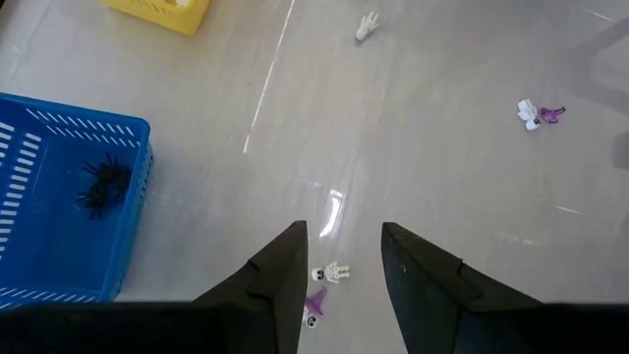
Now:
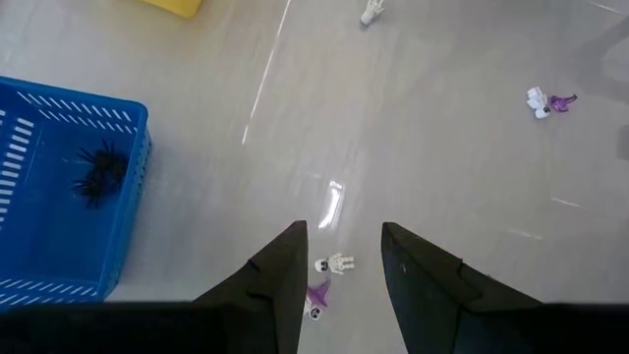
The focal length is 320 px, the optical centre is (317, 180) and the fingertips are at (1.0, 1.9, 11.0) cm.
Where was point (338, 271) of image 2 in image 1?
[333, 280]
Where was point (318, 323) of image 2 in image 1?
[315, 331]
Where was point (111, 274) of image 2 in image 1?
[113, 284]
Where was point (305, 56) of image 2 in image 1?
[303, 70]
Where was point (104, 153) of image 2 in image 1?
[108, 166]
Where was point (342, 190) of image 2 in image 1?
[342, 198]
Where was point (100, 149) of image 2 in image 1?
[104, 163]
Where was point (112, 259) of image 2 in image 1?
[114, 269]
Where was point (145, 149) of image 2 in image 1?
[147, 163]
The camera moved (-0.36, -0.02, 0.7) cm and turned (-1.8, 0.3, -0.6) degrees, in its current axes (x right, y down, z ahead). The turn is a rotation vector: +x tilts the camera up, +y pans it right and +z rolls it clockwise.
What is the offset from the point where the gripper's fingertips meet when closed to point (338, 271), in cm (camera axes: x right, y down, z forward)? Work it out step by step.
Same point in image 1: (333, 280)
Lens distortion: small
Corrected for the turn = (333, 280) rotated by (1.8, -0.3, 0.6) degrees = (330, 269)
Disparity in x = 330 − 338 = -8 px, too small to triangulate
Depth by eye ≈ 28.7 cm
Right of the camera = (x − centre x) × depth ÷ focal length = (338 − 317) × 28.7 ÷ 320 = 1.9 cm
Down from the camera = (y − centre y) × depth ÷ focal length = (271 − 180) × 28.7 ÷ 320 = 8.2 cm
From the fingertips = (right, down, depth) − fingertips = (1.9, 8.2, 28.7) − (1.0, 1.9, 11.0) = (0.9, 6.3, 17.7) cm
Would closing now pinch that exact spot? no
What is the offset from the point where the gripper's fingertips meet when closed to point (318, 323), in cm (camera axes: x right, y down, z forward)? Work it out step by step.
Same point in image 1: (315, 331)
Lens distortion: small
Corrected for the turn = (315, 331) rotated by (1.8, -0.3, 0.6) degrees = (312, 319)
Disparity in x = 312 − 318 = -6 px, too small to triangulate
Depth by eye ≈ 28.0 cm
Right of the camera = (x − centre x) × depth ÷ focal length = (318 − 317) × 28.0 ÷ 320 = 0.1 cm
Down from the camera = (y − centre y) × depth ÷ focal length = (323 − 180) × 28.0 ÷ 320 = 12.5 cm
From the fingertips = (right, down, depth) − fingertips = (0.1, 12.5, 28.0) − (1.0, 1.9, 11.0) = (-0.9, 10.6, 17.0) cm
Would closing now pinch that exact spot? no
